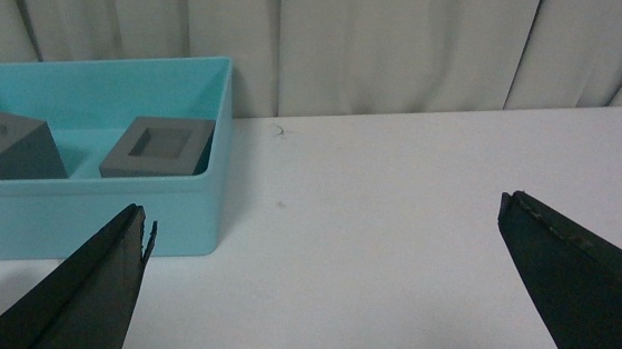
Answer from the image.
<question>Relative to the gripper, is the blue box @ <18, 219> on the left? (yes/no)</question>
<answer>Yes.</answer>
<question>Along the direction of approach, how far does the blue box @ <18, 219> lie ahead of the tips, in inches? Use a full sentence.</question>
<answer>To be level with the blue box @ <18, 219>, the gripper must still advance 8.2 inches.</answer>
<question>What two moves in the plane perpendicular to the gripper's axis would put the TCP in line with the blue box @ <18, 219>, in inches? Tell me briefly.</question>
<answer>Move 9.0 inches to the left and 8.1 inches down.</answer>
